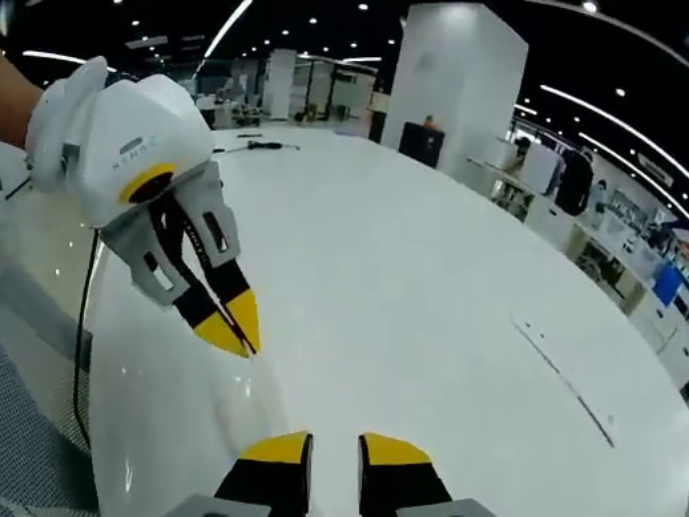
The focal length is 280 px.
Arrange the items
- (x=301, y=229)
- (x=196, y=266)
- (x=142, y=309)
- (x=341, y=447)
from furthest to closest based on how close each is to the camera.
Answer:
1. (x=301, y=229)
2. (x=196, y=266)
3. (x=142, y=309)
4. (x=341, y=447)

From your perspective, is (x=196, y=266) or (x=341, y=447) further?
(x=196, y=266)

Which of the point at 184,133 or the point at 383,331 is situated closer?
the point at 184,133

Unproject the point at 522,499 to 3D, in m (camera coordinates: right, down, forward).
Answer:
(0.185, 0.229, 0.158)

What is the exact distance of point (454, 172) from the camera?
2.41 metres

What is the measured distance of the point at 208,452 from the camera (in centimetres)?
17.0

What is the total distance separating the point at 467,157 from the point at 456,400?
260.9cm

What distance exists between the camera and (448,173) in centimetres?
241.7

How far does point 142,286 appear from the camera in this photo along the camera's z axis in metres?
0.14

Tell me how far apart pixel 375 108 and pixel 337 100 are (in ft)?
9.59

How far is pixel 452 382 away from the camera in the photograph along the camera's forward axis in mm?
280

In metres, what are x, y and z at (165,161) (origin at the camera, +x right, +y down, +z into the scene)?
(-0.071, -0.042, 0.093)

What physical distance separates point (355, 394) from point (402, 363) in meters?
0.07

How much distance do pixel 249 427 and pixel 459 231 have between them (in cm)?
61.5

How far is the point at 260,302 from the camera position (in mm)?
332

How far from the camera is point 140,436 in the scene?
0.16 meters

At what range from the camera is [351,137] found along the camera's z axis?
156.0 cm
